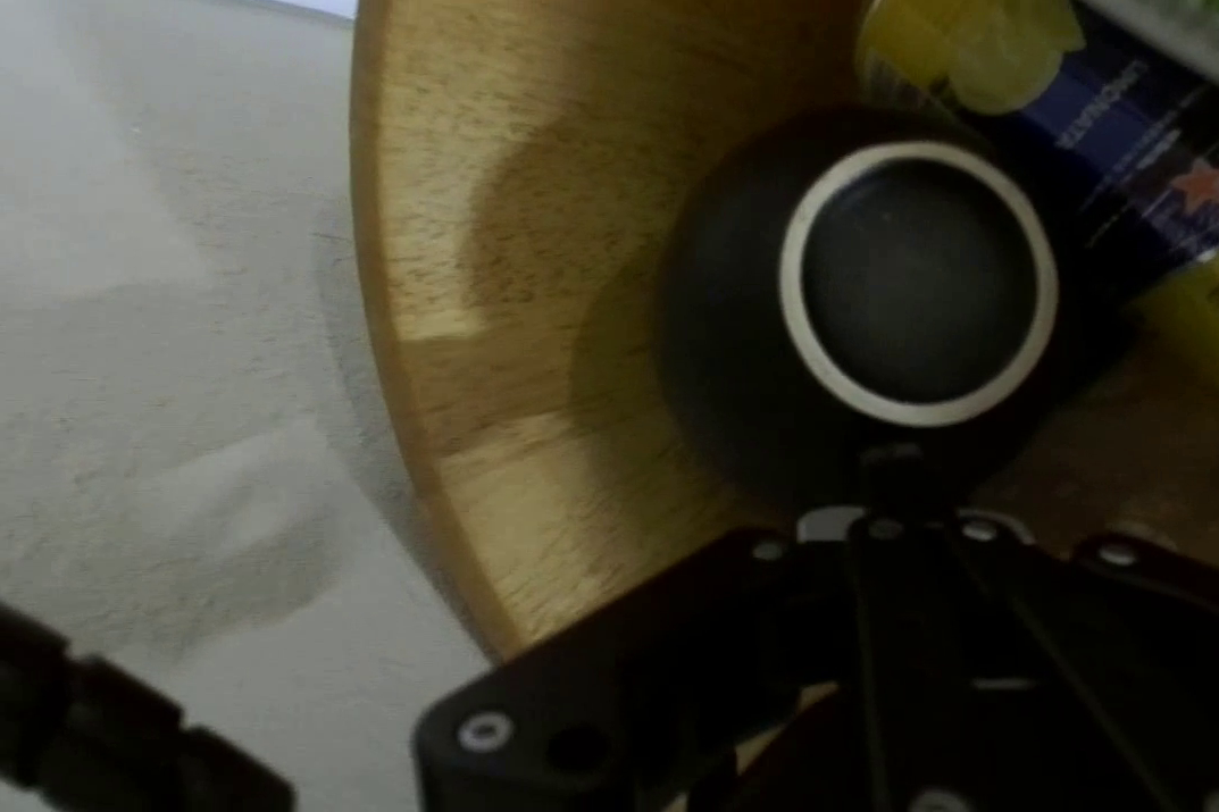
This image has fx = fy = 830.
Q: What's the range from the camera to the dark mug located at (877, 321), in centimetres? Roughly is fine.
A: 17
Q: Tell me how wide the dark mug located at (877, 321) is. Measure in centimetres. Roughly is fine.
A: 9
